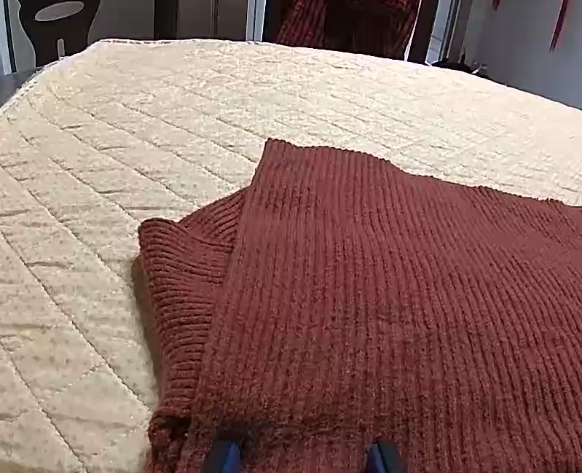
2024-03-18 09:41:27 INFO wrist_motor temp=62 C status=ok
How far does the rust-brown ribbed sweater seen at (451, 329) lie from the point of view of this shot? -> 14.4 cm
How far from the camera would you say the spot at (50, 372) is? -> 13.7 cm
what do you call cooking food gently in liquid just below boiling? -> Simmering.
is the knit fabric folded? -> Yes, it's folded.
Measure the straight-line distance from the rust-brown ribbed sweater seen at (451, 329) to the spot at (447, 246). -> 5.4 cm
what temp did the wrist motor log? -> The wrist motor logged 62 C.
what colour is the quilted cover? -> It's a cream or pale yellow colour.
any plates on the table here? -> No, none in view.
